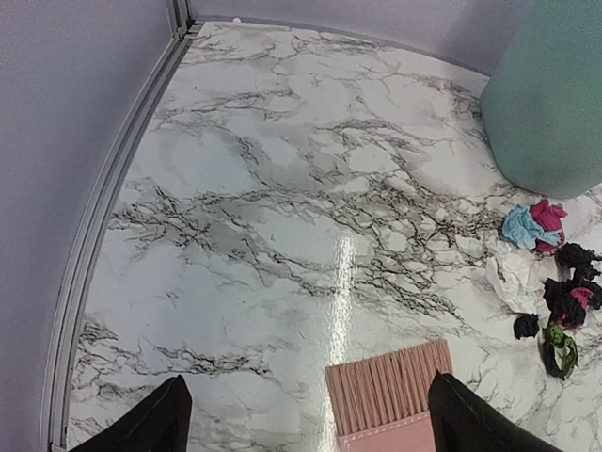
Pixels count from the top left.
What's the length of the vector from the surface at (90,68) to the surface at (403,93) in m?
0.397 meters.

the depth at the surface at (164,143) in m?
0.324 meters.

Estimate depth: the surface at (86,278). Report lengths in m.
0.260 meters.

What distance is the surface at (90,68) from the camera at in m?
0.270 meters.

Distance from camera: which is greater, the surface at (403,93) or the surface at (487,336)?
The surface at (403,93).

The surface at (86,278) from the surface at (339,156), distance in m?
0.295 meters.

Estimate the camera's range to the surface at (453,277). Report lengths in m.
0.301 meters.

